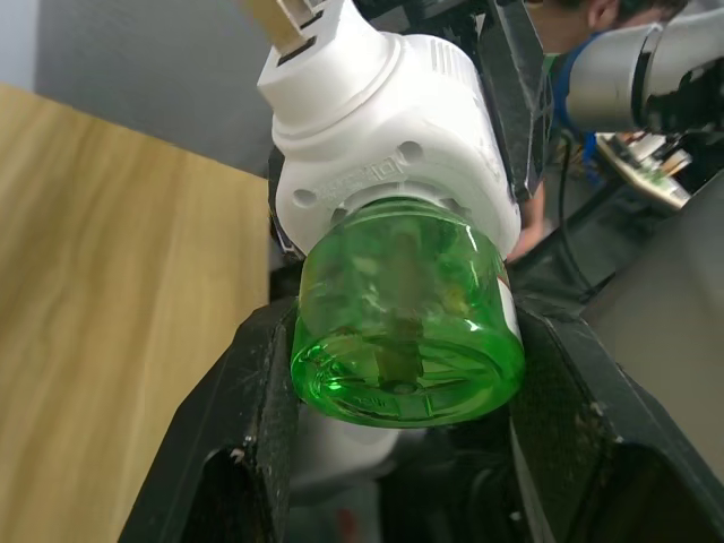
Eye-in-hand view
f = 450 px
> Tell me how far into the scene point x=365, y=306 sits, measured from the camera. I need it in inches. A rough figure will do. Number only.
3
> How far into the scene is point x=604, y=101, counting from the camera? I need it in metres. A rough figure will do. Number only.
0.29
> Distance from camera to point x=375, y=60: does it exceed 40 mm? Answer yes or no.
yes
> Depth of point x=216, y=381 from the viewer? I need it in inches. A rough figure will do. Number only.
3
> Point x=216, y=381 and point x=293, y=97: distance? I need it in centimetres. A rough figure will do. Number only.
5
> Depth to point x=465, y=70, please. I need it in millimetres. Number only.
99
